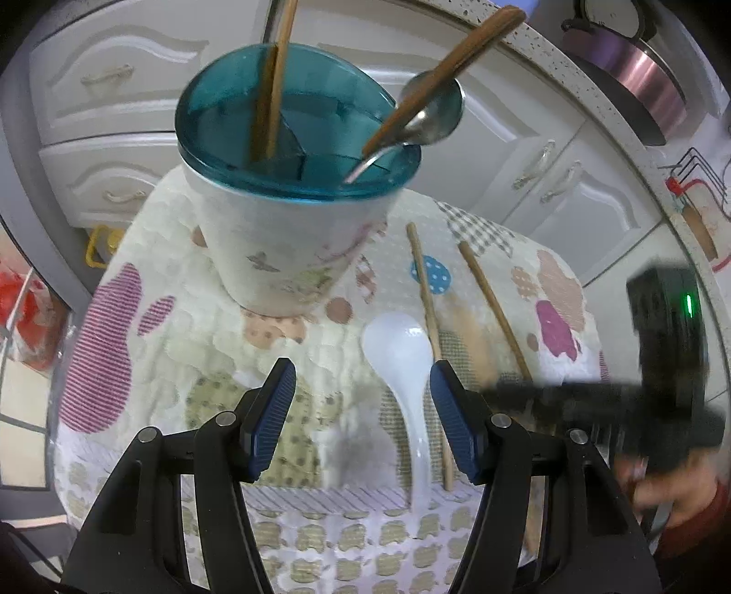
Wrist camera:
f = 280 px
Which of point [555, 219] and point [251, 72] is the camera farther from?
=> point [555, 219]
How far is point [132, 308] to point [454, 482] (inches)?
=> 10.1 inches
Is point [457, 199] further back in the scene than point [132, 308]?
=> yes
